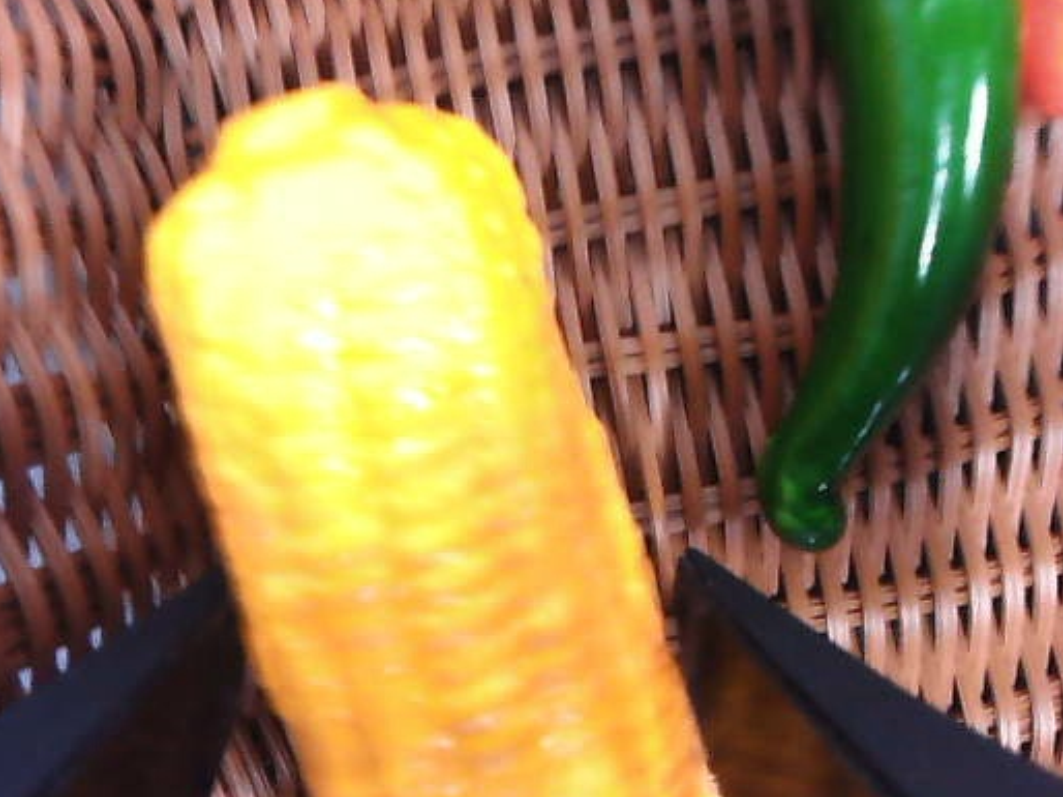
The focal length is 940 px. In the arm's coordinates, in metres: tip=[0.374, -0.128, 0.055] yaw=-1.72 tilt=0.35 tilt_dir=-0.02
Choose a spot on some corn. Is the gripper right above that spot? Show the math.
Corn: at (410, 541)
Where the gripper would land: (473, 581)
Offset right in the picture ~ -0.005 m
Offset up in the picture ~ 0.011 m
Picture right, in the arm's axes = (cos(yaw), sin(yaw)) = (cos(-1.72), sin(-1.72)) = (-0.149, -0.989)
Picture up, in the arm's axes = (-sin(yaw), cos(yaw)) = (0.989, -0.149)
Move = offset right * picture right + offset up * picture up = -0.005 * (-0.149, -0.989) + 0.011 * (0.989, -0.149) = (0.012, 0.003) m
Target = tip + move = (0.374, -0.128) + (0.012, 0.003) = (0.386, -0.125) m
Length of the move = sqrt(0.012**2 + 0.003**2) = 0.012 m
Lined up (within 0.02 m)? 0.012 < 0.02, so yes
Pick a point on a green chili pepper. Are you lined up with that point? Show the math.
Green chili pepper: at (898, 189)
Where the gripper would land: (473, 581)
Offset right in the picture ~ 0.054 m
Offset up in the picture ~ 0.051 m
Picture right, in the arm's axes = (cos(yaw), sin(yaw)) = (cos(-1.72), sin(-1.72)) = (-0.149, -0.989)
Picture up, in the arm's axes = (-sin(yaw), cos(yaw)) = (0.989, -0.149)
Move = offset right * picture right + offset up * picture up = 0.054 * (-0.149, -0.989) + 0.051 * (0.989, -0.149) = (0.042, -0.061) m
Target = tip + move = (0.374, -0.128) + (0.042, -0.061) = (0.416, -0.189) m
Length of the move = sqrt(0.042**2 + (-0.061)**2) = 0.074 m
Lined up (within 0.02 m)? 0.074 >= 0.02, so no
